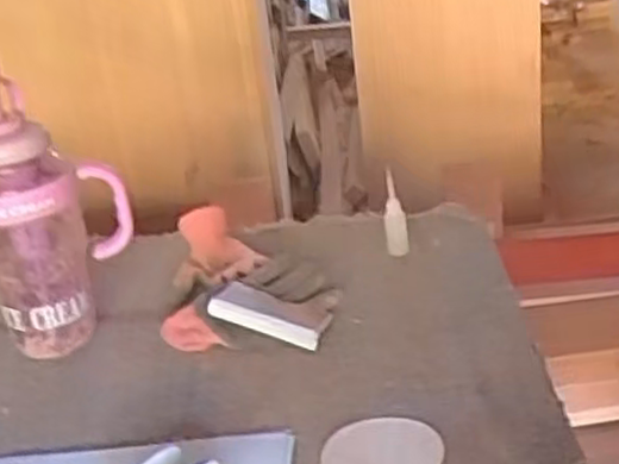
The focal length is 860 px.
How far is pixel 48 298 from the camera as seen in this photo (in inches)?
33.11

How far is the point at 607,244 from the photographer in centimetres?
208.0

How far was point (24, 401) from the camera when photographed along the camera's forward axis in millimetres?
810

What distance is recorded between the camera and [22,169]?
2.544ft

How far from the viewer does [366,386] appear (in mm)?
769

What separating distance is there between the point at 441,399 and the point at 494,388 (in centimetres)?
5.0

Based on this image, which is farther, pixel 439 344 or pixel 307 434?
pixel 439 344

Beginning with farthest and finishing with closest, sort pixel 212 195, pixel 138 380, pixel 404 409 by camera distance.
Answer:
pixel 212 195
pixel 138 380
pixel 404 409

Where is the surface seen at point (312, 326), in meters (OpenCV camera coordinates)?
(0.004, 0.094, 0.852)

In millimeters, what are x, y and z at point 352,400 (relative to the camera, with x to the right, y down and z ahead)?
(38, 147, 749)

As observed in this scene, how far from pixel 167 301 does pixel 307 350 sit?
0.189 metres

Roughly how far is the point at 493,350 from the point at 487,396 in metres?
0.082

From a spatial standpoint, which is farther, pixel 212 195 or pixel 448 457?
pixel 212 195

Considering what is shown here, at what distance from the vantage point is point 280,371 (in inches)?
32.10

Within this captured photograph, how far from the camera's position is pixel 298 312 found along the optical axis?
872 mm

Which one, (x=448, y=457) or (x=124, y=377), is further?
(x=124, y=377)

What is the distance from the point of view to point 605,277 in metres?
2.048

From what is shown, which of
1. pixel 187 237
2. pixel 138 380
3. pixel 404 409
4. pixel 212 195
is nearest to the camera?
pixel 404 409

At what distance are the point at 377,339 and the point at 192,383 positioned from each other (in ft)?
0.596

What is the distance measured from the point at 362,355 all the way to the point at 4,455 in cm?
31.9

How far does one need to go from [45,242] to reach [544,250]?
151.0 centimetres

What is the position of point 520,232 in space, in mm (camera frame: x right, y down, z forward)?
(544, 2, 2163)

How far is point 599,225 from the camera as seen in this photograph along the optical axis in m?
2.204
